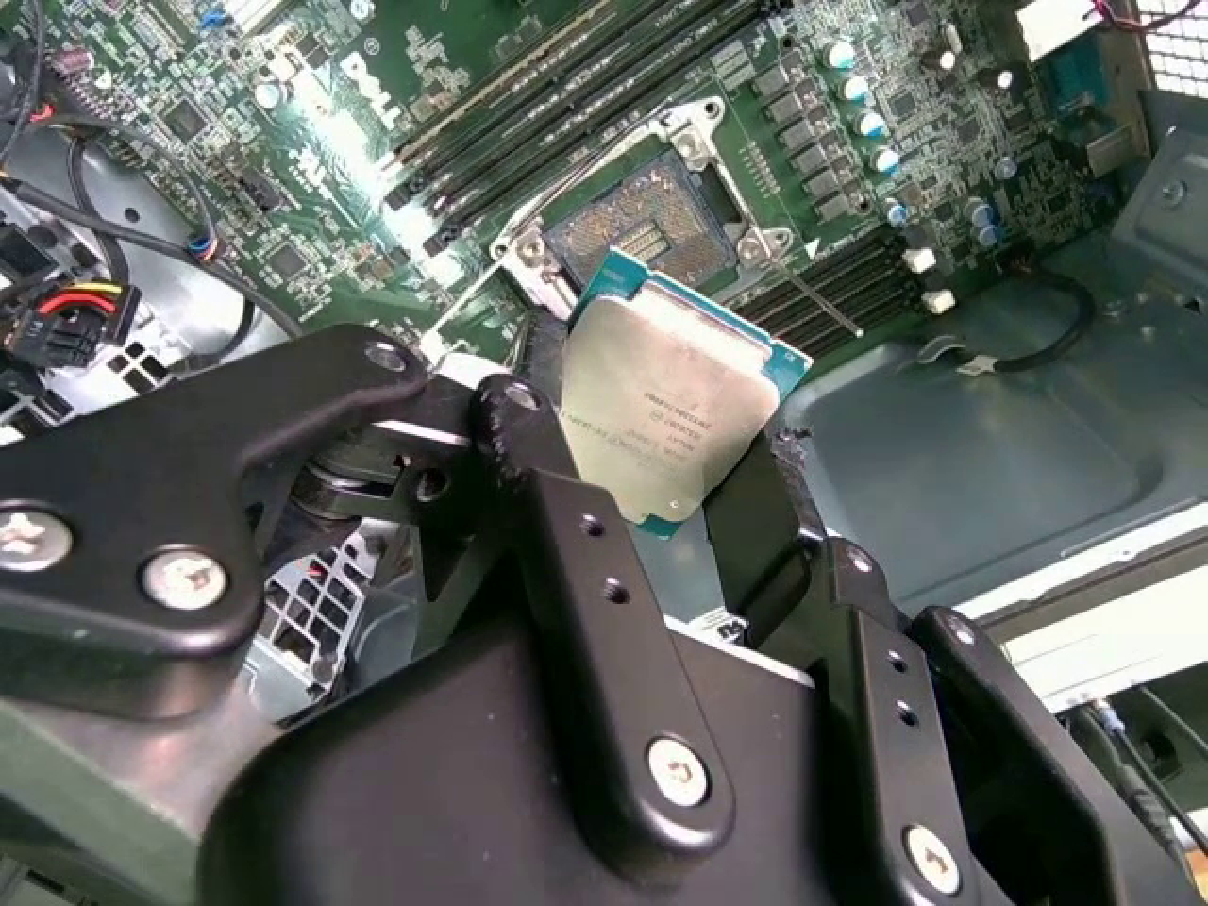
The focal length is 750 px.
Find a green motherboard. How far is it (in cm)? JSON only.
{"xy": [404, 161], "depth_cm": 27.2}
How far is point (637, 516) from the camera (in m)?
0.16
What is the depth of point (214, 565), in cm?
6.2
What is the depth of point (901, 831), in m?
0.07
